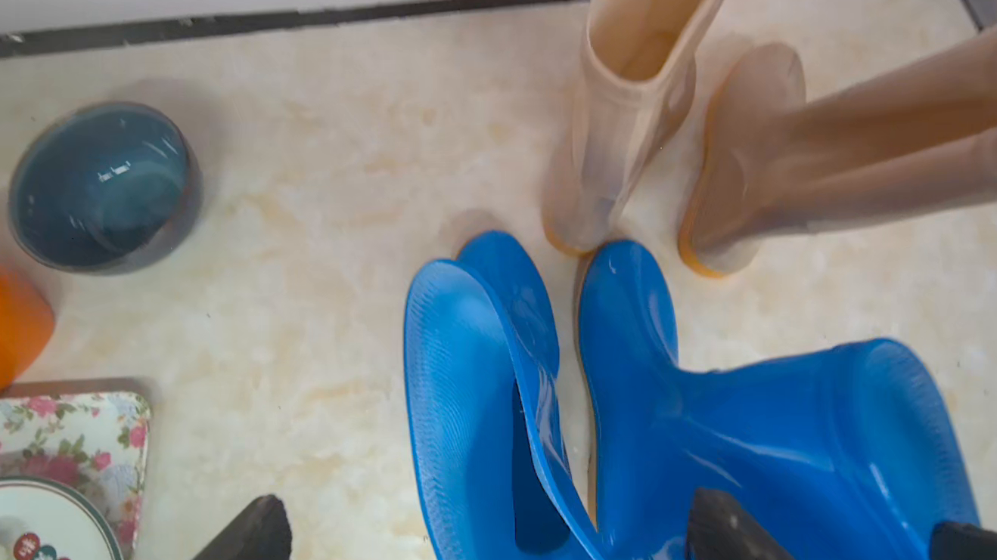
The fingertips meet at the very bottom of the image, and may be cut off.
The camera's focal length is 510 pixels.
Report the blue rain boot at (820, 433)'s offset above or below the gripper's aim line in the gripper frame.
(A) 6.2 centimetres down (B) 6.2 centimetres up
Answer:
(A) 6.2 centimetres down
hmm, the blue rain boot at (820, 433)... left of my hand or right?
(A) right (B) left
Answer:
(A) right
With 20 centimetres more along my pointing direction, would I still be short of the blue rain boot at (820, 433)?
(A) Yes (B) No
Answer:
(B) No
